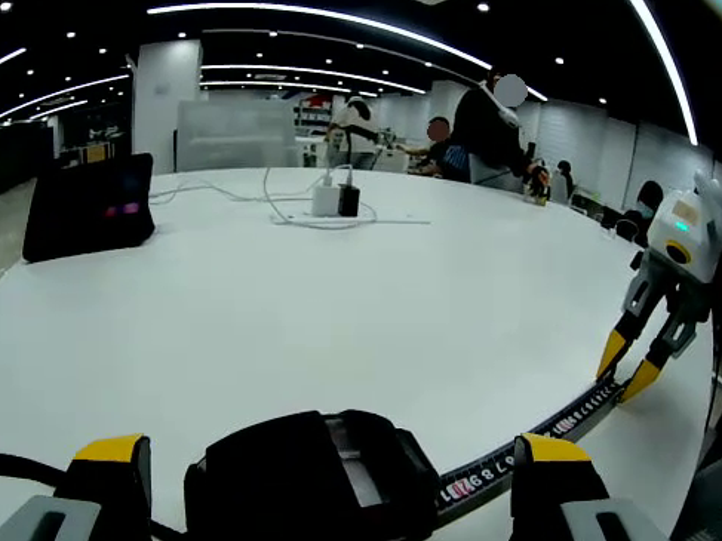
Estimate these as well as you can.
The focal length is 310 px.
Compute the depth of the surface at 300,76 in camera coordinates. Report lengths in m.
About 5.462 metres.
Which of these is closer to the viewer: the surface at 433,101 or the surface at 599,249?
The surface at 599,249.
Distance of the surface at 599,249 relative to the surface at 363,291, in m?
About 0.880 metres.
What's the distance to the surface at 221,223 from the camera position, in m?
About 0.469 metres.
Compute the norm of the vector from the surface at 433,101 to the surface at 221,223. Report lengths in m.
About 6.717 metres.
